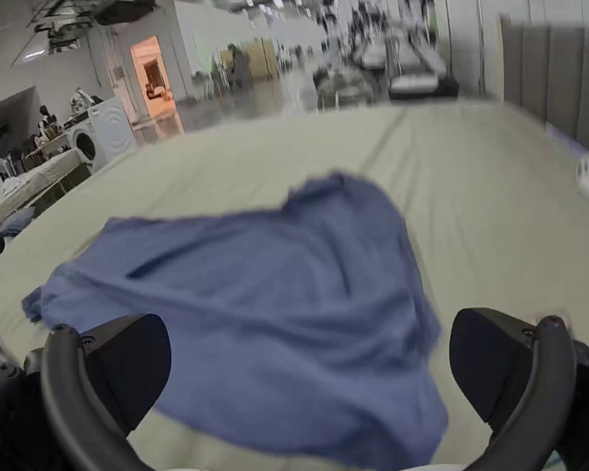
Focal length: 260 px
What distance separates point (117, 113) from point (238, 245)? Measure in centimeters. 305
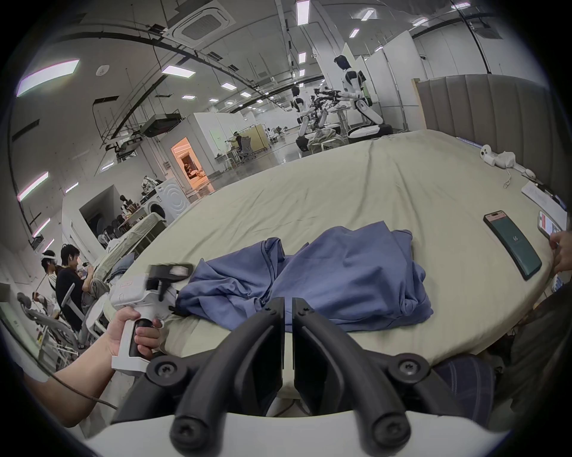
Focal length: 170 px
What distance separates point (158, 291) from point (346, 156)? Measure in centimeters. 89
